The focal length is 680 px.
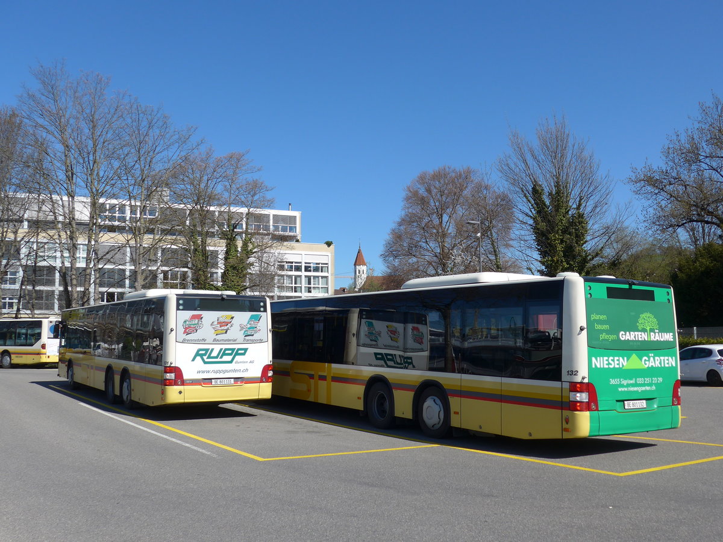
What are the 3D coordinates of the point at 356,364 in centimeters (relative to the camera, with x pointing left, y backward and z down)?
(9, -1414, 194)

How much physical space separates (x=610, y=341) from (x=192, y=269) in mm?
39240

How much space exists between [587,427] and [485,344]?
2167 mm

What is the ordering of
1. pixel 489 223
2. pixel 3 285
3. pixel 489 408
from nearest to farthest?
1. pixel 489 408
2. pixel 489 223
3. pixel 3 285

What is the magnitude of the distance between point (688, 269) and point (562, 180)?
45.4 ft

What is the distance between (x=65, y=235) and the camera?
44.9m

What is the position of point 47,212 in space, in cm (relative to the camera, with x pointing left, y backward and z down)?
(1981, -4288, -371)

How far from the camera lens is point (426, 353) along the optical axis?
485 inches

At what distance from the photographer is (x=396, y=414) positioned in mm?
12969

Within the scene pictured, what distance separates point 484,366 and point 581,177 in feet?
82.8

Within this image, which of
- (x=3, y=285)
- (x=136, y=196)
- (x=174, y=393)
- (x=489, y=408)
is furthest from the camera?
(x=3, y=285)

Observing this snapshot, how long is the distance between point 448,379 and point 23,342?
3393 centimetres

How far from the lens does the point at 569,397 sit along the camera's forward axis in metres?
9.64

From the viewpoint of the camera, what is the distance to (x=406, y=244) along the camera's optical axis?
54.1 meters

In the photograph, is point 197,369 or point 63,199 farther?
point 63,199

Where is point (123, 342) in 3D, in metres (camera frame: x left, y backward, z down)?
(6.13, -17.47, 1.85)

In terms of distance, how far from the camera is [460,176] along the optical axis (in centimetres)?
5428

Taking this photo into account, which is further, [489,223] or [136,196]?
[489,223]

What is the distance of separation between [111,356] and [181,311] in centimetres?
510

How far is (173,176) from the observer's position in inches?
1674

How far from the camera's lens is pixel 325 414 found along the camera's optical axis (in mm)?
16203

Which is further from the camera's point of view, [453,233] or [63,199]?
[453,233]

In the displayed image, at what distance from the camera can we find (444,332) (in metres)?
12.0
